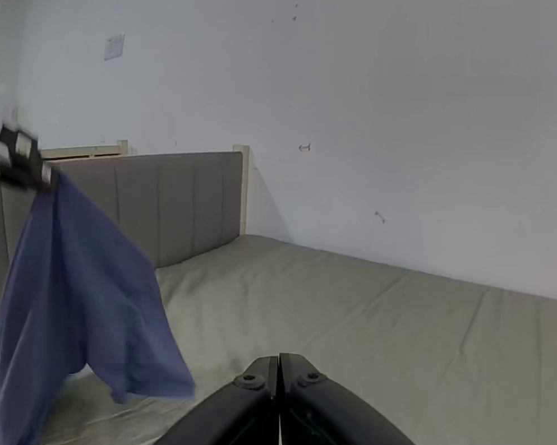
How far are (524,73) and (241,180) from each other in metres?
1.150

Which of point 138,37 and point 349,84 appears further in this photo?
point 138,37

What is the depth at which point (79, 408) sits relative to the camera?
389 mm

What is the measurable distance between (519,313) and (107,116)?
228.8 cm

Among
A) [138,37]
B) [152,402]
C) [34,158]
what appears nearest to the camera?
[34,158]

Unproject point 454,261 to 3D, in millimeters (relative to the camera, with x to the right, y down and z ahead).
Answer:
(626, 140, 1024)

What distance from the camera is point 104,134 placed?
5.988 ft

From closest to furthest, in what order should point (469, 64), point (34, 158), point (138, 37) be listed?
point (34, 158) → point (469, 64) → point (138, 37)

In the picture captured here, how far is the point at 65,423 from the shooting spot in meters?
0.349

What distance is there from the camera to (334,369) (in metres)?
0.561

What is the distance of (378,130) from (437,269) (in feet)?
1.791

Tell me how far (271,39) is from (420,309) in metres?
1.149

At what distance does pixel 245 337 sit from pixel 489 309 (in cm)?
70.5

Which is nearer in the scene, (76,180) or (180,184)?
(76,180)

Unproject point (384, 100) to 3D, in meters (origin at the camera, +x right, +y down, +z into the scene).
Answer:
(0.374, -0.431, 1.035)

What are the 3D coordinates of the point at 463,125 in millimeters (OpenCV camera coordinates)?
(617, -326, 922)

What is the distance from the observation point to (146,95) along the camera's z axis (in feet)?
5.188

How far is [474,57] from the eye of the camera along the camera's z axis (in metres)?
0.845

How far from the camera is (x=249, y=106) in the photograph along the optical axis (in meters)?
1.295

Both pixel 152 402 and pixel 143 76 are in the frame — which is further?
pixel 143 76

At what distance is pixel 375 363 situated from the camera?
0.578 m

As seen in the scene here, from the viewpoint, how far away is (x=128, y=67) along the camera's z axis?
1.621 meters

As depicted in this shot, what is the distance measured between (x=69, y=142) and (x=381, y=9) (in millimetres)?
2289
